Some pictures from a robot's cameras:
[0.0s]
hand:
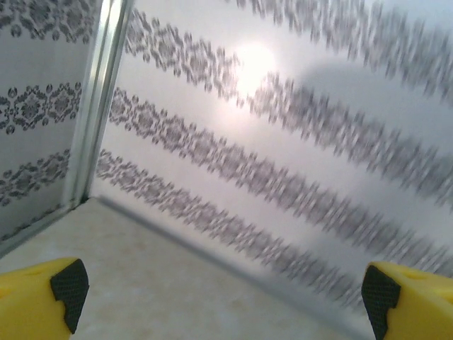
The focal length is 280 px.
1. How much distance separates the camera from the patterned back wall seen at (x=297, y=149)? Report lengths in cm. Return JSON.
{"value_cm": 46.8}
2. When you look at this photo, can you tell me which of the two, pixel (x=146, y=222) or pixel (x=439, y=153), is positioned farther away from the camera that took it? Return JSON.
{"value": "pixel (x=146, y=222)"}
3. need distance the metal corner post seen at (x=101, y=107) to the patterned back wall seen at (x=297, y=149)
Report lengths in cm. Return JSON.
{"value_cm": 36.4}
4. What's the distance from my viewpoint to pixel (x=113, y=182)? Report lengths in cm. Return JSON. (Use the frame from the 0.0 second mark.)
{"value_cm": 58.7}
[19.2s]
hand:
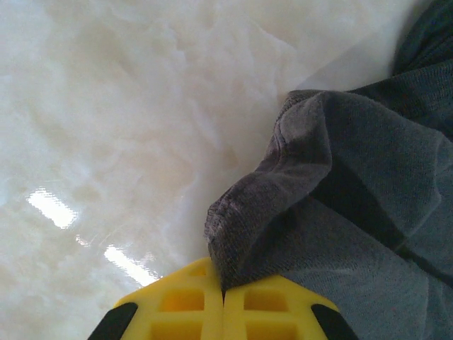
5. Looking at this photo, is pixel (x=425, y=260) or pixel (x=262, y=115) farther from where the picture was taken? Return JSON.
{"value": "pixel (x=425, y=260)"}
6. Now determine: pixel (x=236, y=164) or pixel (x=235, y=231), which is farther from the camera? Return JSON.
{"value": "pixel (x=236, y=164)"}
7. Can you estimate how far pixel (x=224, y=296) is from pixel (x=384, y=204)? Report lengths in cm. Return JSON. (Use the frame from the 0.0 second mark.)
{"value_cm": 32.1}
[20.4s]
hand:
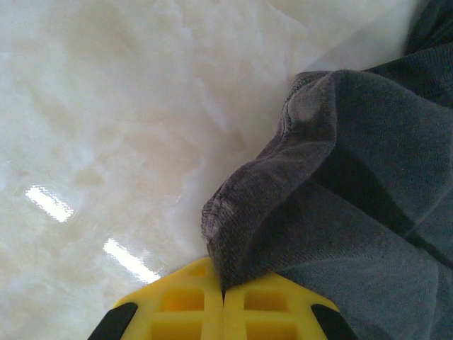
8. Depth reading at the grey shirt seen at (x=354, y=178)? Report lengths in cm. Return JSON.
{"value_cm": 14.6}
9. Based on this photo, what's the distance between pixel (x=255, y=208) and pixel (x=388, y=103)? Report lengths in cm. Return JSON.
{"value_cm": 10.5}
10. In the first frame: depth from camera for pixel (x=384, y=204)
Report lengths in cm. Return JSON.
{"value_cm": 46.4}
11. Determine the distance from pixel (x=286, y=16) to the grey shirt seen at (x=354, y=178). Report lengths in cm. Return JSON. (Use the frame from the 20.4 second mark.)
{"value_cm": 9.0}
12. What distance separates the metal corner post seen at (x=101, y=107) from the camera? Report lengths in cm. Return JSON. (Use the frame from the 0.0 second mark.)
{"value_cm": 51.6}
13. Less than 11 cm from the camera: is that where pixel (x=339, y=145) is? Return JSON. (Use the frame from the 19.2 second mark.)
{"value": false}
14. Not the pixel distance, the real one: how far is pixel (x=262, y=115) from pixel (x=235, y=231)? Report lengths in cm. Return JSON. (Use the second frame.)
{"value_cm": 8.9}
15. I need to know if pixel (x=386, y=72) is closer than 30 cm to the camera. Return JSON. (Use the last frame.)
{"value": true}
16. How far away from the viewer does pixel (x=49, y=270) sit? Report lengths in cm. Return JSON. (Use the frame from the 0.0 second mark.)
{"value_cm": 8.1}
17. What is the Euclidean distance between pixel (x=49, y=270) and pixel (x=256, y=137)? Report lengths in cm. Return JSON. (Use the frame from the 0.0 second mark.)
{"value_cm": 42.2}
